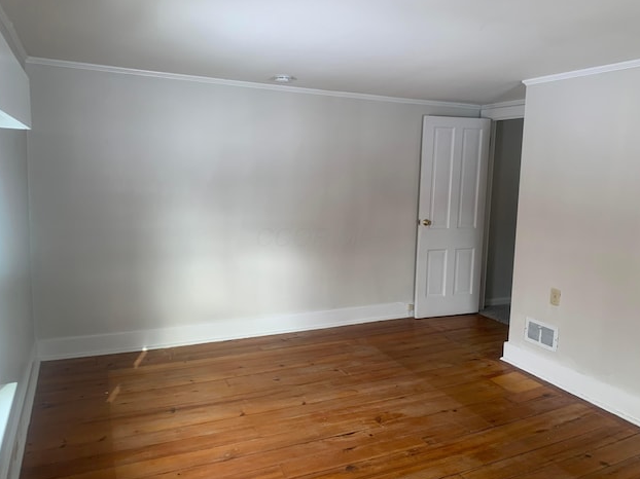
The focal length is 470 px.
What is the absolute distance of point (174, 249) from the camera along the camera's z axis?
3.90 metres

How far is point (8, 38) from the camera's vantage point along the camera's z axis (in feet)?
8.64

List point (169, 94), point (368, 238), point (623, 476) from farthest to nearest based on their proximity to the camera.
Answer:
point (368, 238) > point (169, 94) > point (623, 476)

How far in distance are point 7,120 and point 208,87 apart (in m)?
2.61

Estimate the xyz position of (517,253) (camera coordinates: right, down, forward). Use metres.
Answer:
(1.57, 0.11, 3.75)

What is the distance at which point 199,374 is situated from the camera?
3.47m

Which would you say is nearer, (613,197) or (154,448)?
(154,448)

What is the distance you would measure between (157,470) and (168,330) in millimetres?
1699

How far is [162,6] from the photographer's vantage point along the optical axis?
2.15 m

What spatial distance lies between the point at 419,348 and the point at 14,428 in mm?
2939

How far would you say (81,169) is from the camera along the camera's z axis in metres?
3.57

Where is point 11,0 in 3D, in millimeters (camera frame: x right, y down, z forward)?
(-1389, -1078, 2124)

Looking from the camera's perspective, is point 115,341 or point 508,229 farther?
point 508,229

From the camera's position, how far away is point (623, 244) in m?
3.00

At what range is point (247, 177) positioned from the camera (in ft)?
13.4

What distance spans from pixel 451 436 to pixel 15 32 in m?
3.36

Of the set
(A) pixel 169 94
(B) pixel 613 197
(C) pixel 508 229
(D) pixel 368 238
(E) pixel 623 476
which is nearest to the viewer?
(E) pixel 623 476

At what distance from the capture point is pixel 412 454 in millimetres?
2539

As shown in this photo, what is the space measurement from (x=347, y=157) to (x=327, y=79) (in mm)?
893

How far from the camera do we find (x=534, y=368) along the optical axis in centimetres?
361

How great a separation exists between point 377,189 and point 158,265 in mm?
2146

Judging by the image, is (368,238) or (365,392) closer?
(365,392)

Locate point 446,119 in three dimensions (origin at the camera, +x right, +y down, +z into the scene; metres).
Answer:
(1.26, -1.20, 4.71)
